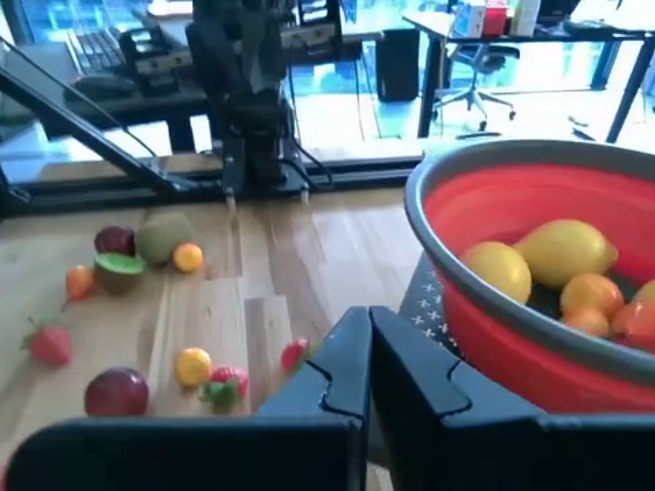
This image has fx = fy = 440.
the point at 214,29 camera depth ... 358 millimeters.
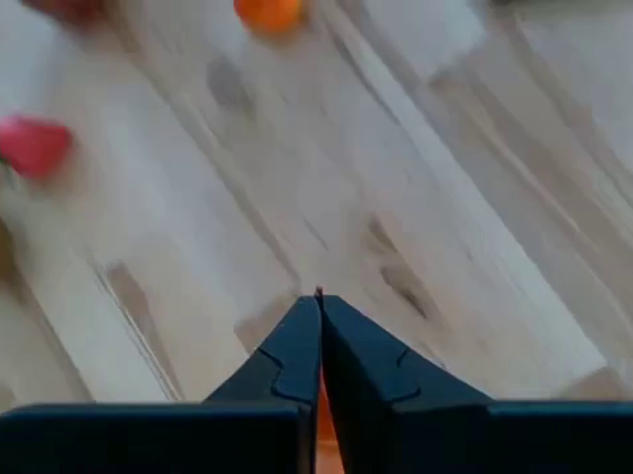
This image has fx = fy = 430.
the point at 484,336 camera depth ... 194 millimeters.
